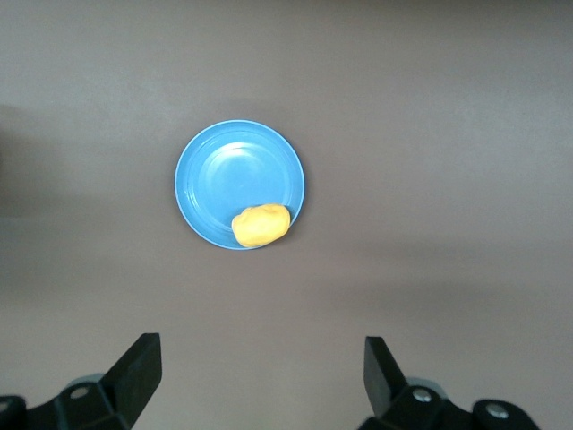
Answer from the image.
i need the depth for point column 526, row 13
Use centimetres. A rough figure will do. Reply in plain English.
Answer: Estimated at 52 centimetres.
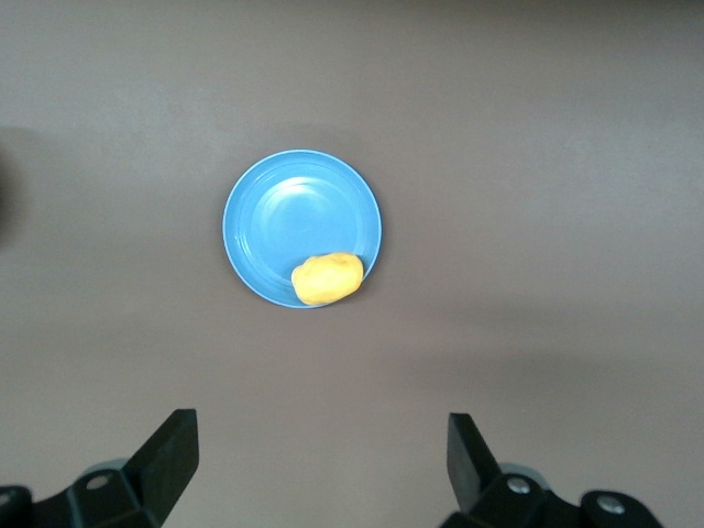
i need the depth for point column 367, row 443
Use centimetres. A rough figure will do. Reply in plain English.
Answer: Estimated at 60 centimetres.
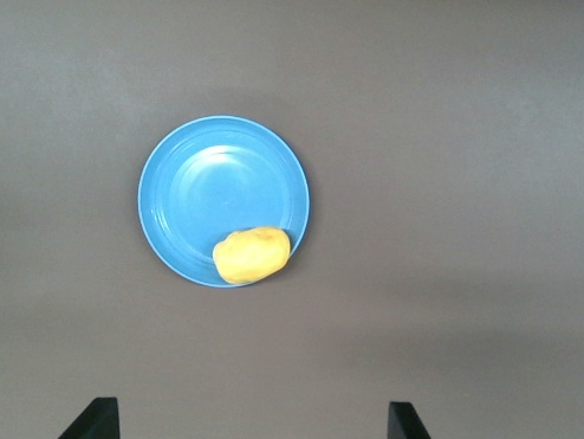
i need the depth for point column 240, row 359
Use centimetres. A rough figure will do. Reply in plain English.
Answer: Estimated at 58 centimetres.
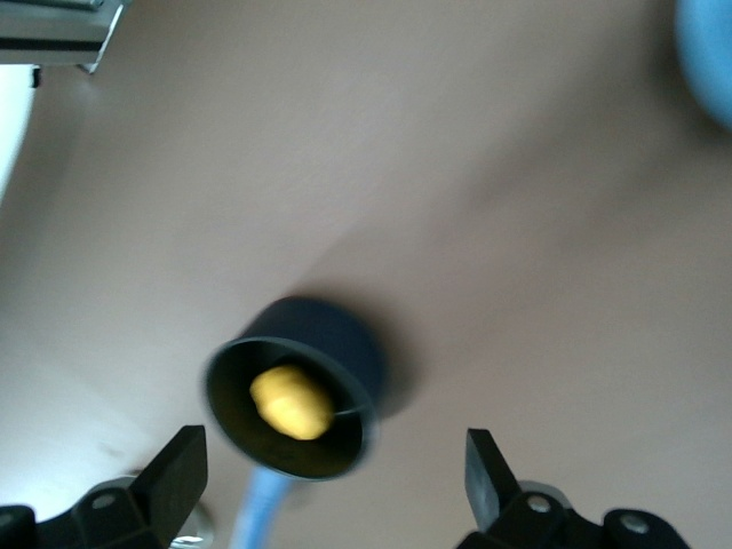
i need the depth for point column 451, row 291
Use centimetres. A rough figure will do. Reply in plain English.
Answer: Estimated at 40 centimetres.
